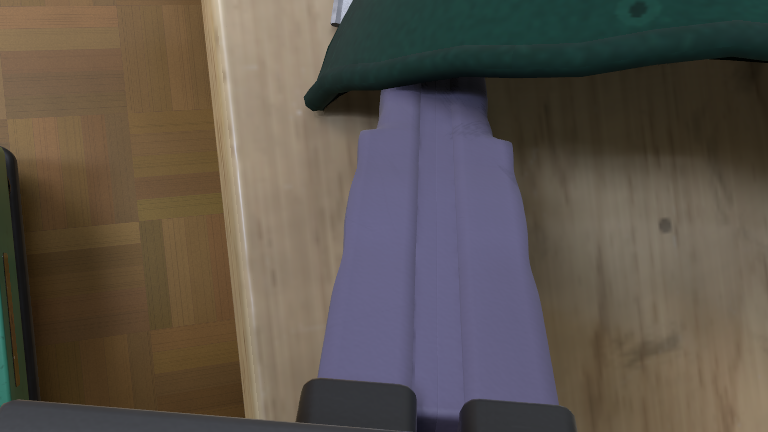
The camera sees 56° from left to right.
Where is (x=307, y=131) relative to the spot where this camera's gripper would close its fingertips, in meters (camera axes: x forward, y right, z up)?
(0.021, -0.031, -0.007)

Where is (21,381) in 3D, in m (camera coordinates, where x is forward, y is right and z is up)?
(0.773, -0.389, -0.178)

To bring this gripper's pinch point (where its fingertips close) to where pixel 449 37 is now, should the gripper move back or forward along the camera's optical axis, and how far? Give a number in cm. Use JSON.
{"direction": "back", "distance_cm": 3.1}

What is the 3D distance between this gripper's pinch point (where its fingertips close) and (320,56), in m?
0.04

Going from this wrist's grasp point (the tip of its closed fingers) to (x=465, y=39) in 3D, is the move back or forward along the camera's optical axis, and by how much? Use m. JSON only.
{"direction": "back", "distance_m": 0.033}

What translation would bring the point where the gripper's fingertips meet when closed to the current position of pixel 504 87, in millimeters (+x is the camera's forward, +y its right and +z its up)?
(39, 23, 7)

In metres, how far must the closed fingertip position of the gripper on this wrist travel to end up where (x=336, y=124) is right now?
0.03

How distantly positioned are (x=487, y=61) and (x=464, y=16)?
13mm

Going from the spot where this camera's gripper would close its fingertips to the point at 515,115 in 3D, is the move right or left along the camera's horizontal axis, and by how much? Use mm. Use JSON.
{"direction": "right", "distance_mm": 26}

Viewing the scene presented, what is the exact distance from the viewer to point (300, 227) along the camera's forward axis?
7.27 inches

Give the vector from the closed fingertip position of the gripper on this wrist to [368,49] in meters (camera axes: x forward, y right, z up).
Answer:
(-0.011, -0.014, 0.006)

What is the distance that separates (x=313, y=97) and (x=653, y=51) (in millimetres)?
86

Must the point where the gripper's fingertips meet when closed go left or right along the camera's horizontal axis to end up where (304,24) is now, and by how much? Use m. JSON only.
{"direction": "left", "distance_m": 0.032}

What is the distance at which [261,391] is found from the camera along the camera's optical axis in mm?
180

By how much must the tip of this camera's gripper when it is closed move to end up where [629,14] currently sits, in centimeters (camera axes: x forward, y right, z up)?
(-4.6, 2.9, 0.4)

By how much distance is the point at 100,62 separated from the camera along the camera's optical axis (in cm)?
98.4

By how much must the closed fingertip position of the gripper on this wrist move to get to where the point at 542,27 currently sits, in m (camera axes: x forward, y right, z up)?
(-0.041, 0.016, 0.003)

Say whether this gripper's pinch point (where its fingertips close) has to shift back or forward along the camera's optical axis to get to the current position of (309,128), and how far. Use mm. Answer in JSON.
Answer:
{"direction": "forward", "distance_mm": 22}

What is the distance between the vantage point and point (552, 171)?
208 mm
